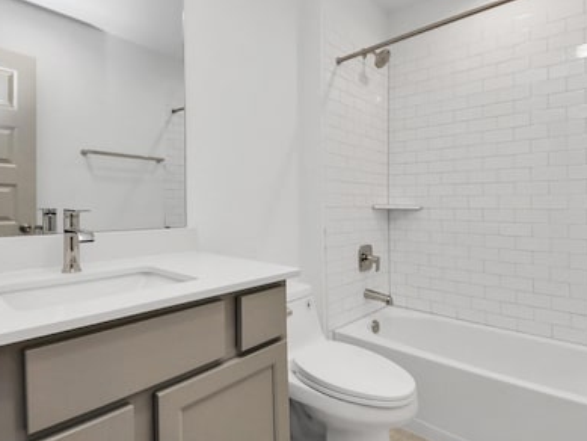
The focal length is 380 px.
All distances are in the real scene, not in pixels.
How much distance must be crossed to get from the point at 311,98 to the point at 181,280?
1.40 meters

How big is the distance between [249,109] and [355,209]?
937mm

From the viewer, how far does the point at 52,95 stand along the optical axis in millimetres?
1135

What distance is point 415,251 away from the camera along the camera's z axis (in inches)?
101

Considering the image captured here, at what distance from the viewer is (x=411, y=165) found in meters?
2.56

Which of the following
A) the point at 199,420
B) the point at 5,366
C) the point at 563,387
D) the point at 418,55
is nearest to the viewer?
the point at 5,366

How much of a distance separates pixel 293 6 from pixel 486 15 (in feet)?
3.81

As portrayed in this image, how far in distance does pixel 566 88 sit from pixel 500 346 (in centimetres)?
143

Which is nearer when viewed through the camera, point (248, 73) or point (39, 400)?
point (39, 400)

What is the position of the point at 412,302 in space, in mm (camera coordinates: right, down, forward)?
(770, 531, 2595)

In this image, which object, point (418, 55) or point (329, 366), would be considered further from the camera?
point (418, 55)

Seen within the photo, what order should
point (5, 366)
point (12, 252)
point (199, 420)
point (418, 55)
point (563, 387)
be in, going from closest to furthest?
point (5, 366) → point (199, 420) → point (12, 252) → point (563, 387) → point (418, 55)

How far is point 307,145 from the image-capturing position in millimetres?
2108

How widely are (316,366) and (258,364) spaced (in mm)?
567

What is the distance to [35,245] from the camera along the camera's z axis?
108 cm

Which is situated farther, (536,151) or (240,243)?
(536,151)

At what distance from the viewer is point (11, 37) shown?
1041 millimetres

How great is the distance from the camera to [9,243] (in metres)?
1.03

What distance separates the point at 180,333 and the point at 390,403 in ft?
2.83

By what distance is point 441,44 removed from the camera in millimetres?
2406

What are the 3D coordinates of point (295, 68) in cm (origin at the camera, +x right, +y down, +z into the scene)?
(0, -86, 208)

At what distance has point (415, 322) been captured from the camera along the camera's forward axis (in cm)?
247

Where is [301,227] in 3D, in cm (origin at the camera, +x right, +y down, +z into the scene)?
(3, 3, 214)
